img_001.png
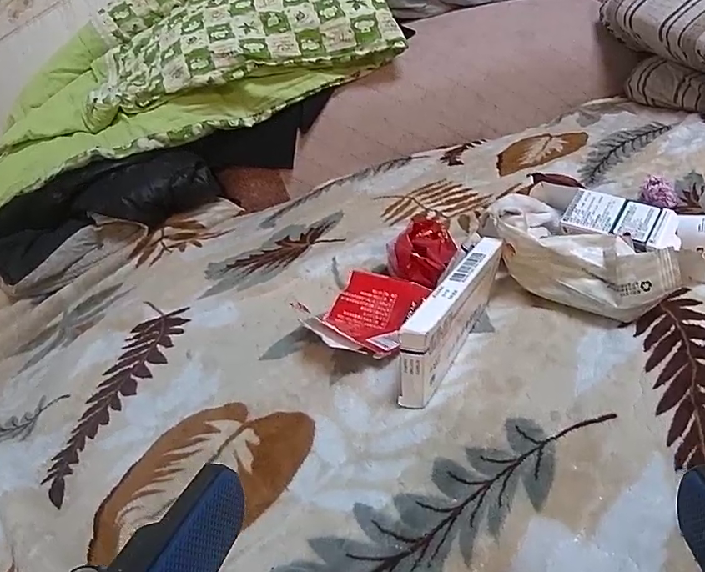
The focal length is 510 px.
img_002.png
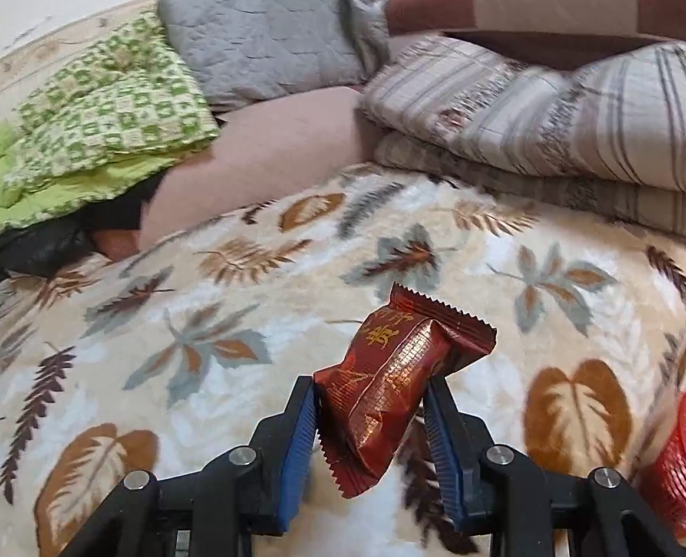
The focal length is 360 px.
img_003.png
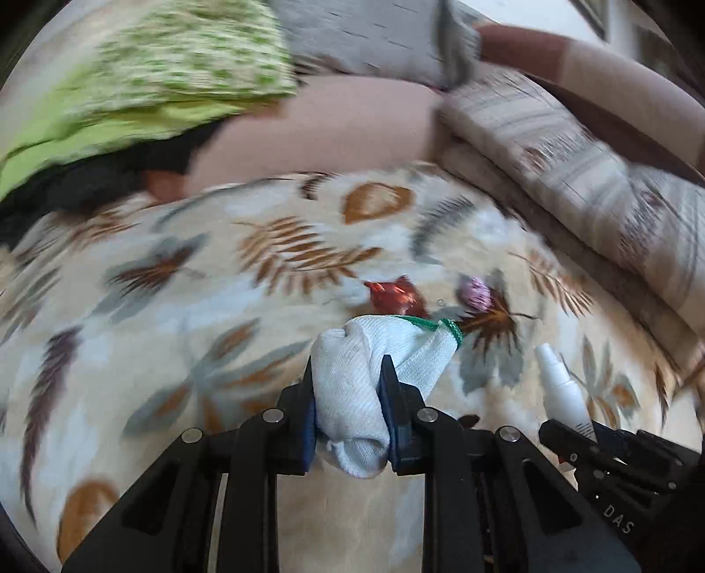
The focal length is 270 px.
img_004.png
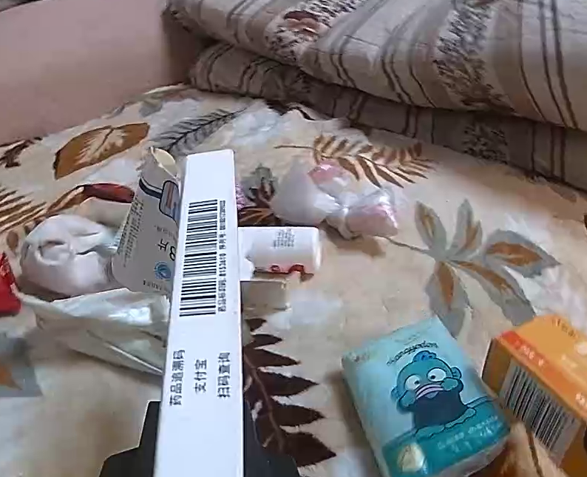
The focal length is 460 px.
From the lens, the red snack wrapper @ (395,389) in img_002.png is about 9.9cm away.
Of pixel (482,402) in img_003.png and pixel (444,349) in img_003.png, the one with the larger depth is pixel (482,402) in img_003.png.
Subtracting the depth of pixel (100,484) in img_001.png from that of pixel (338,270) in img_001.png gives 15.3cm.
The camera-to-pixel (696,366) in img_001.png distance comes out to 21.4cm.
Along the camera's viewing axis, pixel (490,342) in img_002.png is 10.9cm out.
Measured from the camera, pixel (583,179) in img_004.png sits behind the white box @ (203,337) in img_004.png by 36.7cm.
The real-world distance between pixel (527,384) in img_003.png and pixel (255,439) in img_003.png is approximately 23.9cm.
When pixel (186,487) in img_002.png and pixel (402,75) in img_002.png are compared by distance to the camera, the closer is pixel (186,487) in img_002.png.
